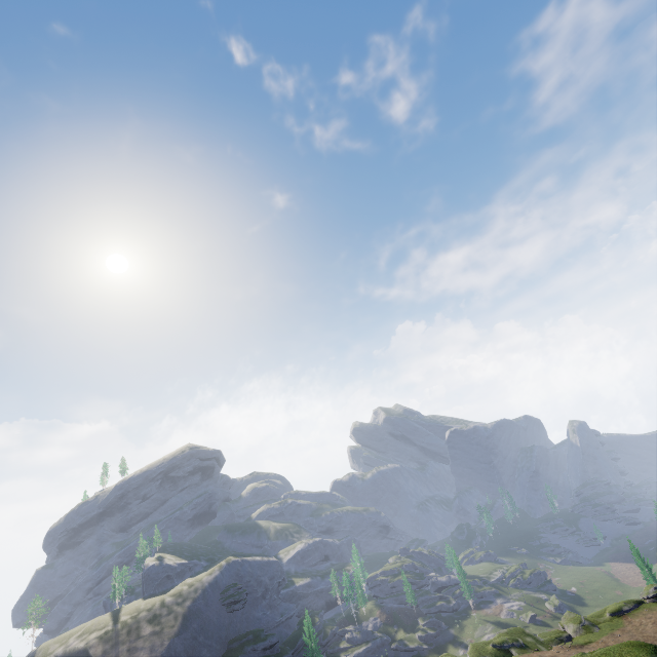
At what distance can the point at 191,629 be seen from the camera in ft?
260

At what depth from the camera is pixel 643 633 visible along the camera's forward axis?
44188 millimetres

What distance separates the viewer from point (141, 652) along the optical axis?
72688 mm

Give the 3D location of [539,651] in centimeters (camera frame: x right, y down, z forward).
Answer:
(2822, 4318, 4394)

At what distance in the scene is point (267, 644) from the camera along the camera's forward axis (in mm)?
78125

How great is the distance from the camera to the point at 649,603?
5016cm

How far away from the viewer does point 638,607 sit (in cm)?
4994

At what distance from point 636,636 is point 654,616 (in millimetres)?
6303

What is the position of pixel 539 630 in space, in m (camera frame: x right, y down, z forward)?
(50.69, 72.65, 78.94)

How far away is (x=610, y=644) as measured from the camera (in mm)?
43562

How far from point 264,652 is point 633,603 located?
7627 cm

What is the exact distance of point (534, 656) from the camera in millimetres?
42219

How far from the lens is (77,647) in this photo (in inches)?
2908

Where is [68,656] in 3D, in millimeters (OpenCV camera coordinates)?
(-58077, 73198, 73312)
